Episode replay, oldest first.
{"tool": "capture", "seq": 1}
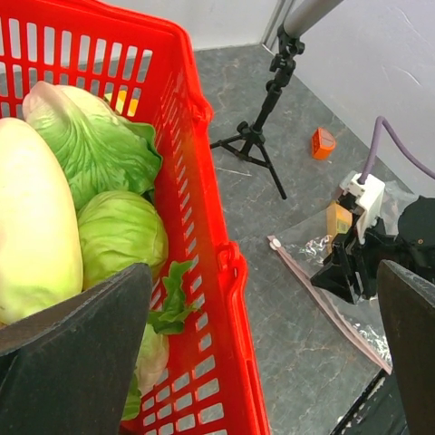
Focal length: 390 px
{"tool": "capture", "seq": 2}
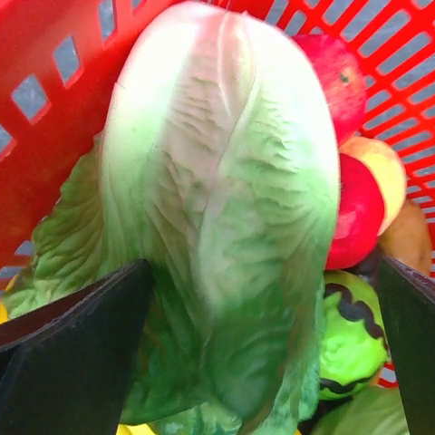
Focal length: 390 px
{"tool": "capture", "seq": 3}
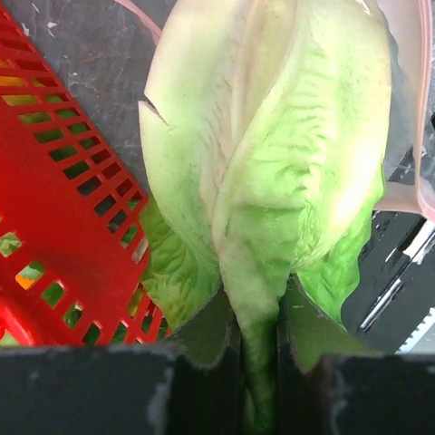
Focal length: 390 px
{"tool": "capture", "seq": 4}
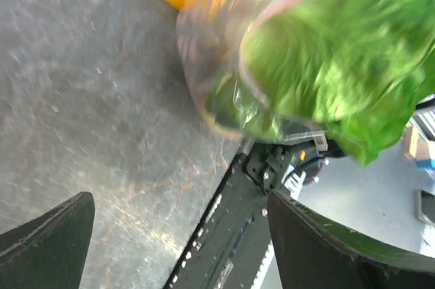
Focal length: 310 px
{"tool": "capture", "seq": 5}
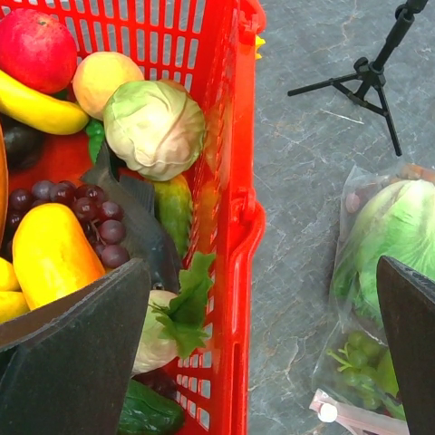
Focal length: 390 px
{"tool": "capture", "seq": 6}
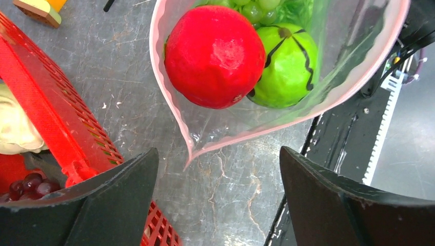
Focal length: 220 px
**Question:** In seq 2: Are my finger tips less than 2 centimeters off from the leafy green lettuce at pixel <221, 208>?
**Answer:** No

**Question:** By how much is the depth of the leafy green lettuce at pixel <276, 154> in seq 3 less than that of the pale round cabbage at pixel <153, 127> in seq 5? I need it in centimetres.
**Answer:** 24.7 centimeters

